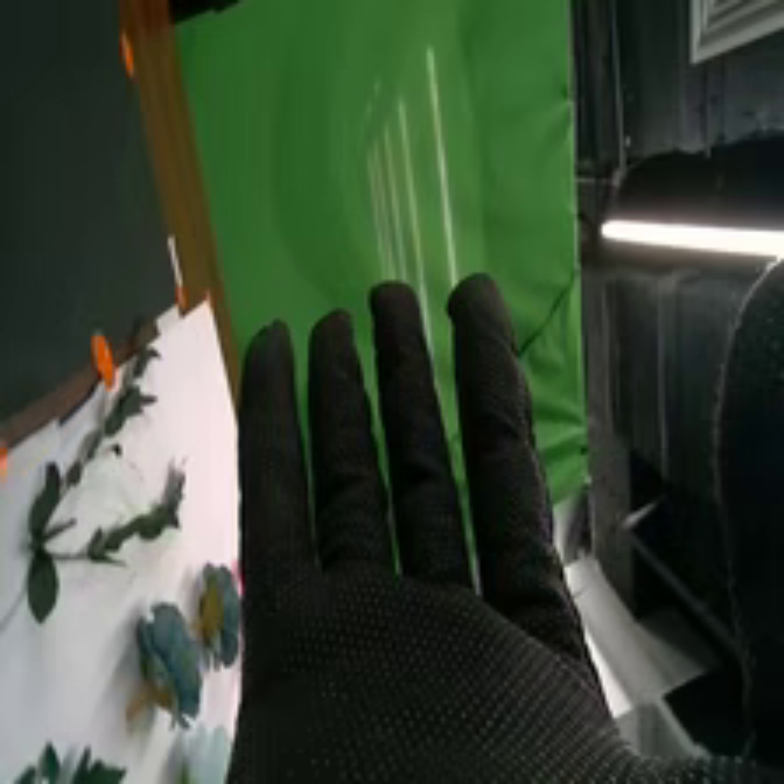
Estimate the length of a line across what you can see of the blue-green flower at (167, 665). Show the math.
Physical span ~ 3.0 cm
Edges: (141, 663), (197, 668)
Span in pixels = sqrt((197 - 141)**2 + (668 - 663)**2) = 56 px
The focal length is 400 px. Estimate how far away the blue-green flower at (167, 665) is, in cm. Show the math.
Depth = focal length * physical span / span in pixels = 400 * 3.0 / 56 = 21.4 cm
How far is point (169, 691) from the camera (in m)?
0.209
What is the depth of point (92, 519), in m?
0.199
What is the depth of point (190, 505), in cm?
29.5
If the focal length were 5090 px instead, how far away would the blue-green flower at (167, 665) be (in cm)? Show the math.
Depth = focal length * physical span / span in pixels = 5090 * 3.0 / 56 = 272.7 cm
